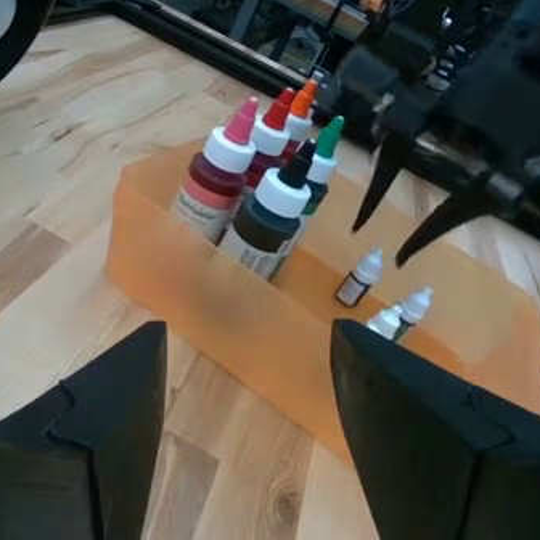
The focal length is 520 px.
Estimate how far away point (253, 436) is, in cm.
28.1
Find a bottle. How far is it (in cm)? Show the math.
Position in the image: (214, 184)
Edges: (198, 154), (245, 175)
Apparent span = sqrt((245 - 198)^2 + (175 - 154)^2) = 51 px
Physical span: about 3.1 cm
Distance = focal length * physical span / apparent span = 520 * 3.1 / 51 = 31.6 cm
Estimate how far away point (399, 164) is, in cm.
34.1
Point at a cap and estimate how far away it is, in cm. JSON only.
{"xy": [415, 306], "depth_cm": 36.0}
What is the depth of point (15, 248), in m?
0.316
